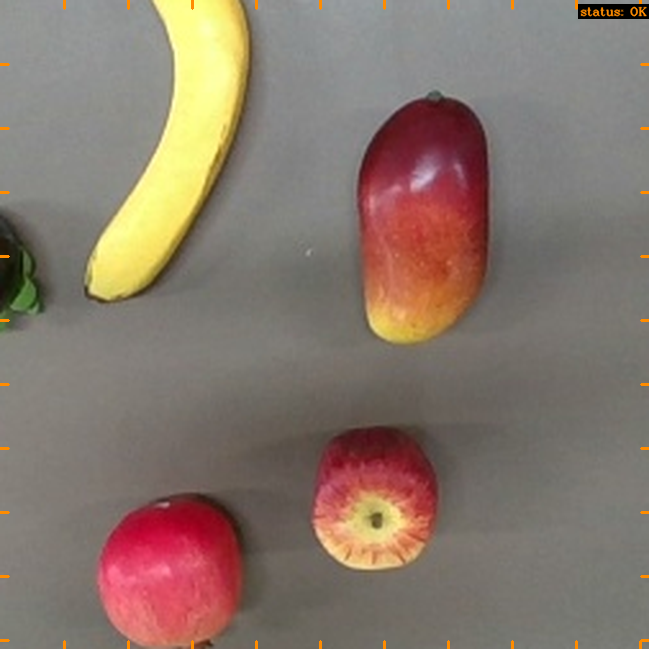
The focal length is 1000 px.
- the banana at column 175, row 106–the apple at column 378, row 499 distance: 21.5 cm
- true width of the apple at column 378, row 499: 6.1 cm
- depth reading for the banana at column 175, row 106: 47.7 cm
